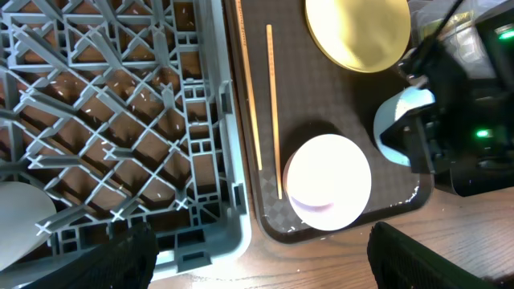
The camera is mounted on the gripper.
- Should the jaws be shifted right to match up with the wooden chopstick at [268, 26]? (yes/no)
- yes
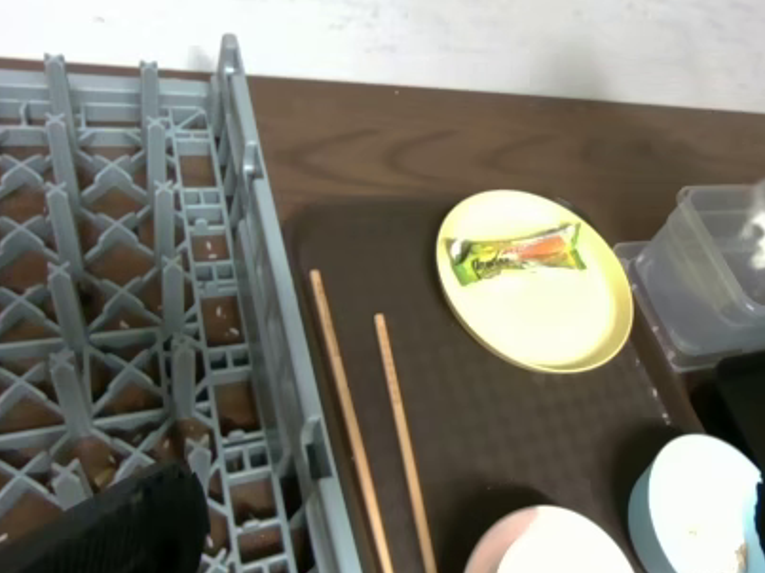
- Should the jaws be shifted right to match up with the plate at [547, 317]? (yes/no)
- yes
